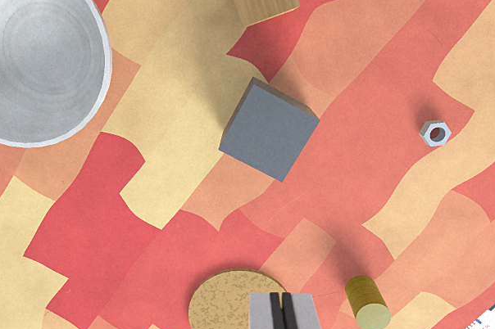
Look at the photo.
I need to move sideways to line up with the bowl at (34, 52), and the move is 15 centimeters to the left.
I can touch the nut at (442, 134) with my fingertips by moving 13 centimeters to the right, 1 centimeter up and 18 centimeters forward.
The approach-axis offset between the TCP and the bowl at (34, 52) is 18 centimeters.
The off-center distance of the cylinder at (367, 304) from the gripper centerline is 8 centimeters to the right.
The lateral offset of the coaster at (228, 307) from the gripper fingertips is 2 centimeters to the left.
